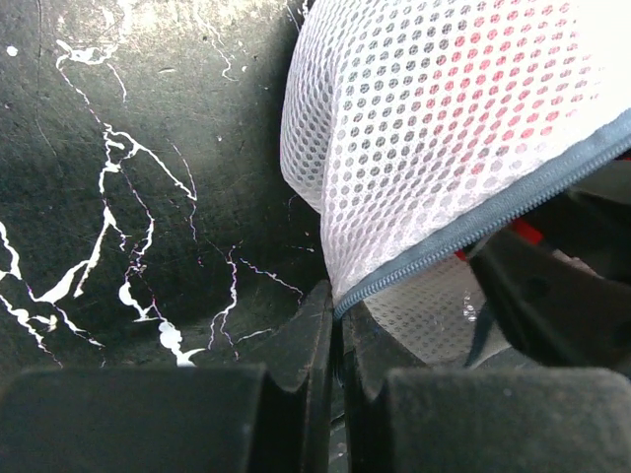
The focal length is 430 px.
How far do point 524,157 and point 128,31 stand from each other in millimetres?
140

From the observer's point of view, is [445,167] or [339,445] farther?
[339,445]

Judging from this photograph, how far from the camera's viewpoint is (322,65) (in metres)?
0.134

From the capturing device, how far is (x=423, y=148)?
0.358 feet

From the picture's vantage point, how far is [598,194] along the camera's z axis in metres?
0.112

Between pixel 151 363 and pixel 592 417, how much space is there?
0.187 metres

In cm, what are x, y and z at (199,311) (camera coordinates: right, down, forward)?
(-5.1, 3.3, 19.1)

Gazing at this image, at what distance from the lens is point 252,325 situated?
0.203 metres

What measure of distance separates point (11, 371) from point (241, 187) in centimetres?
11.1

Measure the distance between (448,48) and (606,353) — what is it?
79 mm

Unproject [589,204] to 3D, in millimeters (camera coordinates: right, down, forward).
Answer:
(79, -9, 117)

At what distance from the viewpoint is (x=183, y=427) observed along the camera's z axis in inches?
1.23

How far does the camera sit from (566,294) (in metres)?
0.100

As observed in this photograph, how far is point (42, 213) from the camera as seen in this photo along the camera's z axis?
15.8 centimetres

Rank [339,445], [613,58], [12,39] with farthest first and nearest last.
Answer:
1. [339,445]
2. [12,39]
3. [613,58]

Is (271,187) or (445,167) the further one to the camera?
(271,187)

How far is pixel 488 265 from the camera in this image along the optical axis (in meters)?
0.127

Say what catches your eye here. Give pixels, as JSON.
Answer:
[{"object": "white mesh laundry bag", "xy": [446, 119]}]
